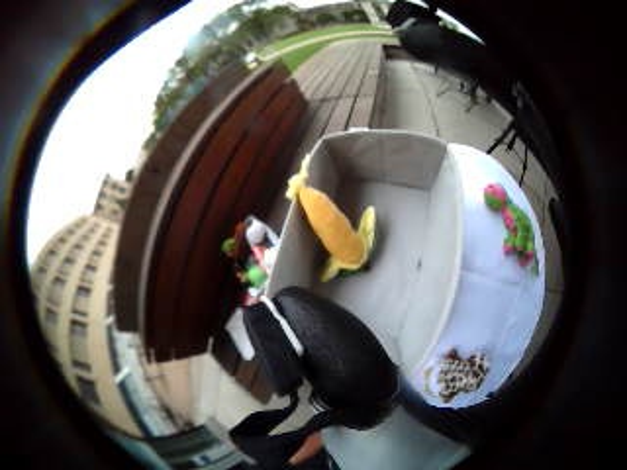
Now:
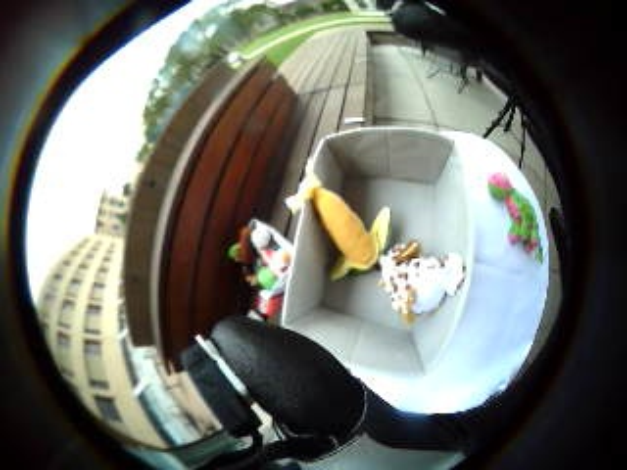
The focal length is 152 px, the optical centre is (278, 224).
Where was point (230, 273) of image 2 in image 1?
[221, 268]
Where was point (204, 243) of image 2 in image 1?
[199, 235]
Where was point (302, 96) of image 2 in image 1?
[312, 103]
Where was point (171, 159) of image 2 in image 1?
[177, 149]
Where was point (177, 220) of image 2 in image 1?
[175, 208]
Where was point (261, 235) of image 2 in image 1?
[256, 232]
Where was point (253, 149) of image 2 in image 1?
[258, 149]
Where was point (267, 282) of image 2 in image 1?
[257, 280]
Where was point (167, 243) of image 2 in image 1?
[162, 230]
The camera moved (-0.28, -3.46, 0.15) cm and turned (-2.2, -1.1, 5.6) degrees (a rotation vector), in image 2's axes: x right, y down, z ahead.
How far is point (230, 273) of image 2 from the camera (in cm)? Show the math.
In image 1: (221, 268)
Lens distortion: small
Corrected for the turn = (221, 268) rotated by (2.2, 1.1, -5.6) degrees = (229, 267)
Disparity in y = 267 − 273 = -6 px, too small to triangulate
Estimated depth ≈ 88.8 cm
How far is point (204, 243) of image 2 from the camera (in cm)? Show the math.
In image 1: (199, 235)
Lens distortion: small
Corrected for the turn = (199, 235) rotated by (2.2, 1.1, -5.6) degrees = (204, 236)
Disparity in y = 236 − 243 = -7 px, too small to triangulate
Estimated depth ≈ 77.0 cm
